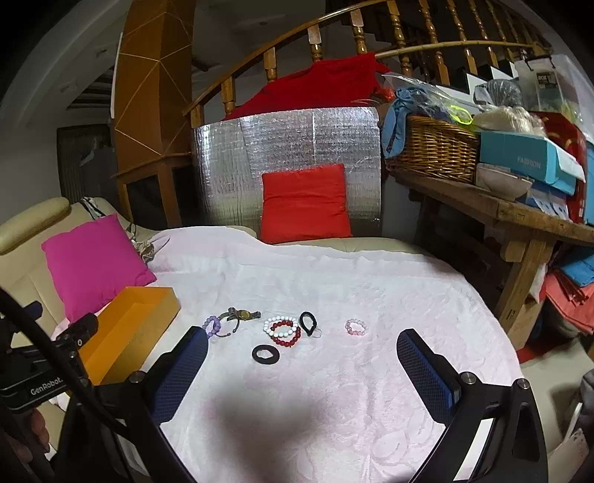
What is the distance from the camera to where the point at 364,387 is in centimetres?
30.3

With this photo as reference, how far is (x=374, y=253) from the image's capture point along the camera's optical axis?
715 millimetres

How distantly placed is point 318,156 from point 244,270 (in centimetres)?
71.3

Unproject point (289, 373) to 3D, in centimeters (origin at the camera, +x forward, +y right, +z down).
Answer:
(34.2, -1.9, 18.1)

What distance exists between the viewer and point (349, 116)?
928mm

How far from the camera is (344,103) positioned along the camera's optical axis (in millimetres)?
898

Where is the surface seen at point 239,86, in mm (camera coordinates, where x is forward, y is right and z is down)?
(994, -355, -1013)

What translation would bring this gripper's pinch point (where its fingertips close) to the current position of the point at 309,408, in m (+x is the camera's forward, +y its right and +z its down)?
(0.152, 0.011, 0.174)

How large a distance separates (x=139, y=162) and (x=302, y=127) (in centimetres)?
89.0

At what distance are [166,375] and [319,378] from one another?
0.307 m

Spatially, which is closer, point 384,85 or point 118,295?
point 118,295

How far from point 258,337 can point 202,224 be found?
1.065 meters

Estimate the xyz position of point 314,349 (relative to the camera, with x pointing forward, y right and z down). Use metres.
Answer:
(0.386, 0.025, 0.155)

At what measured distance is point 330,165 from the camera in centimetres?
106.7

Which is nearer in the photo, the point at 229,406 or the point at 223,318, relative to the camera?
the point at 229,406

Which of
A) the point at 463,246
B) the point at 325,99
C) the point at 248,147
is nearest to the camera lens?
the point at 463,246

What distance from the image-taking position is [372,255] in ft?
2.305

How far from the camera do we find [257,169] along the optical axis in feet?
3.678

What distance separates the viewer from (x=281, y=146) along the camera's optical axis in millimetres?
1051

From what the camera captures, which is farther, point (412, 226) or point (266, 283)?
point (412, 226)

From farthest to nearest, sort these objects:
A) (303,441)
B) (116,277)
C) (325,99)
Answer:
(325,99) → (116,277) → (303,441)

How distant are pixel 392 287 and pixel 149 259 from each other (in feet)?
2.877

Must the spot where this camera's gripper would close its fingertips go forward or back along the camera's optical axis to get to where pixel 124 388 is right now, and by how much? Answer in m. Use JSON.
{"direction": "back", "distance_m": 0.077}

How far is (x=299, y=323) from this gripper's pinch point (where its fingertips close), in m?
0.333

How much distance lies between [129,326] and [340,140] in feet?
3.742

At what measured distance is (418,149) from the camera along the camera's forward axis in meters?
0.636

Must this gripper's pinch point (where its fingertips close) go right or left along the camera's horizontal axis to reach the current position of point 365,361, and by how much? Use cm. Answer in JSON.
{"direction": "right", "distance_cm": 10.7}
